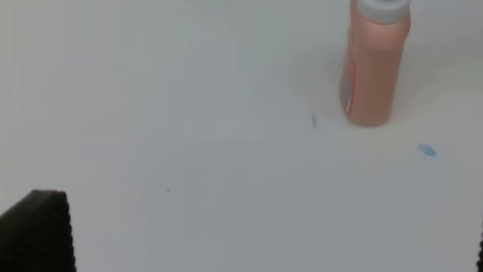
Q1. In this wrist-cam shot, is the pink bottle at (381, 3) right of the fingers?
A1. yes

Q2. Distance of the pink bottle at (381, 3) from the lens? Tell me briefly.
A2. The estimated depth of the pink bottle at (381, 3) from the camera is 34 centimetres.

